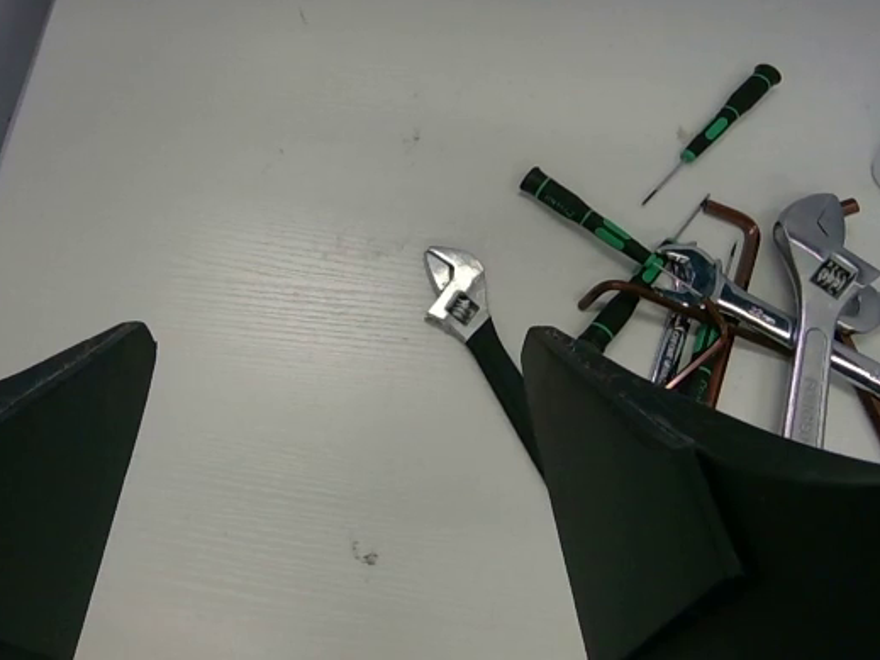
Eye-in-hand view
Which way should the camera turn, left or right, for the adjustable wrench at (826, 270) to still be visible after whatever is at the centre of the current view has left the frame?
Right
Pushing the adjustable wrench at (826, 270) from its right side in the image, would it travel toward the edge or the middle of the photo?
The middle
